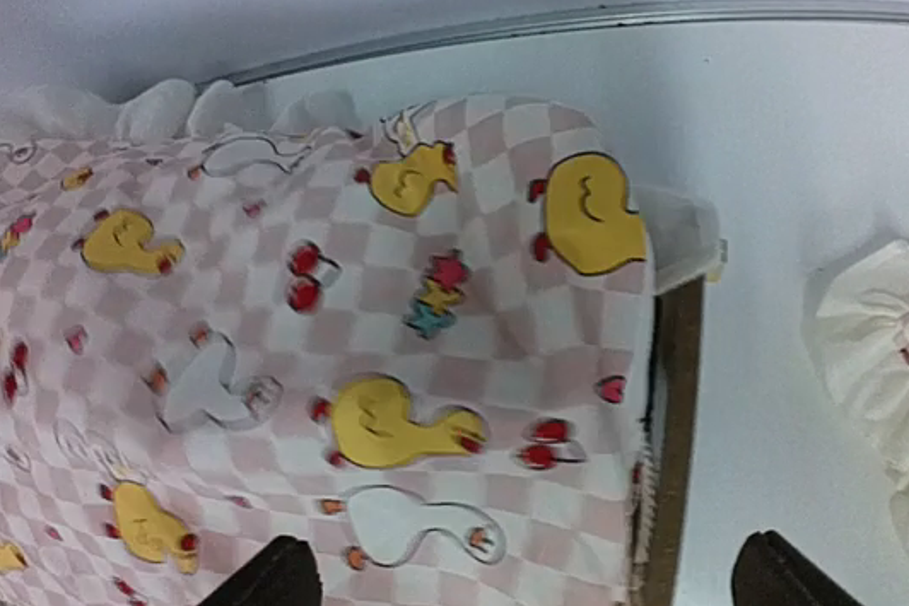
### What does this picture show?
A pink and white checked cloth with a cartoon print is draped over something with a brown edge on a white surface, with dark gripper tips at the bottom of the view.

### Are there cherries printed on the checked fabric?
Yes, there are red cherries printed on the fabric.

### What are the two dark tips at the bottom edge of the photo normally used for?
Gripping and picking up objects

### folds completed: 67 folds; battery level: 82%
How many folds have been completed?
67 folds have been completed.

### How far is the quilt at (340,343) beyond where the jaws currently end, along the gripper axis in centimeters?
About 9 cm along the axis.

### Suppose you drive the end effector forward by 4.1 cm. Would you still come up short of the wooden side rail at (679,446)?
Yep

